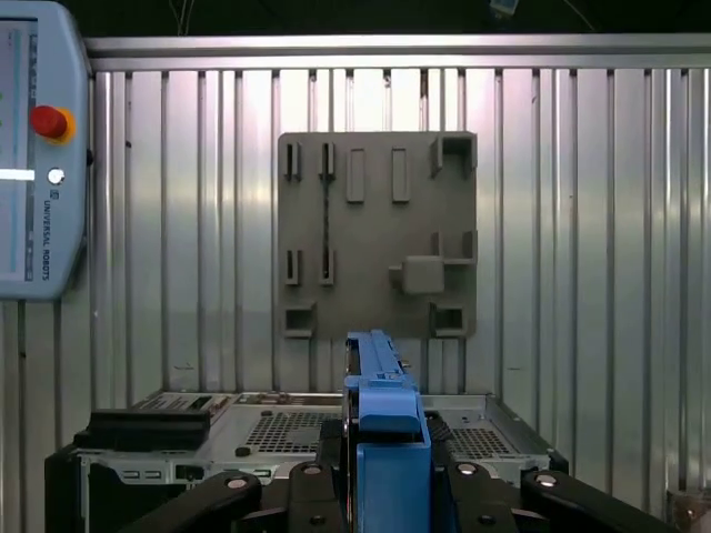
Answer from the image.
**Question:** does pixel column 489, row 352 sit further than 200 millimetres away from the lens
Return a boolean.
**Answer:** True

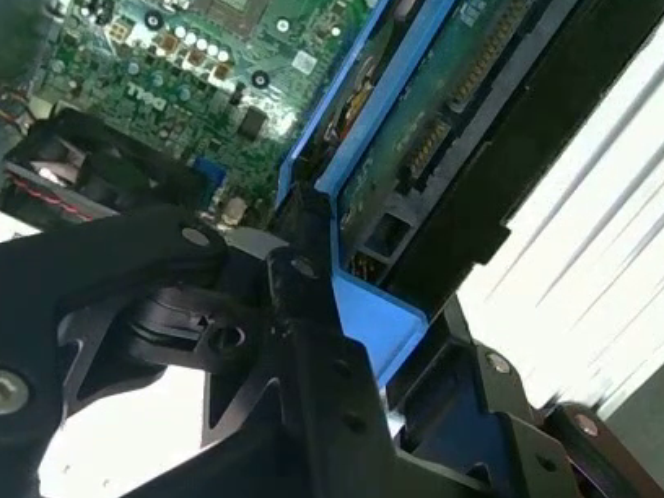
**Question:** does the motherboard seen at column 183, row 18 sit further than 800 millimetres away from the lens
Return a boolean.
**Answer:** False

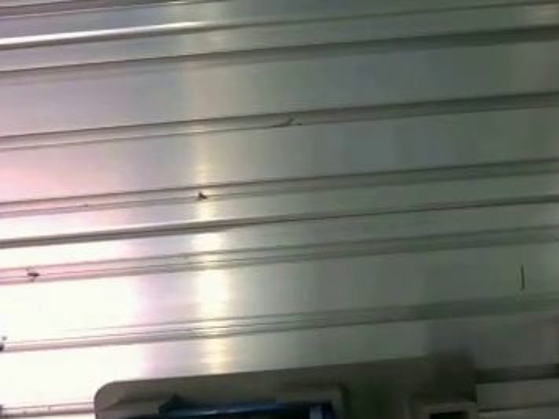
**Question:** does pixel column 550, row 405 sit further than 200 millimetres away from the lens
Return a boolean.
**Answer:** True

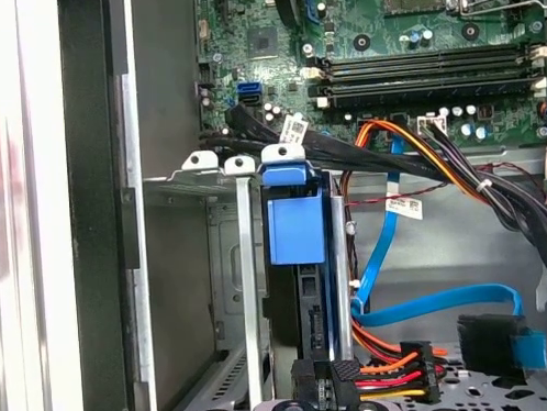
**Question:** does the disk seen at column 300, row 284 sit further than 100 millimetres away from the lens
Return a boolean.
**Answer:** True

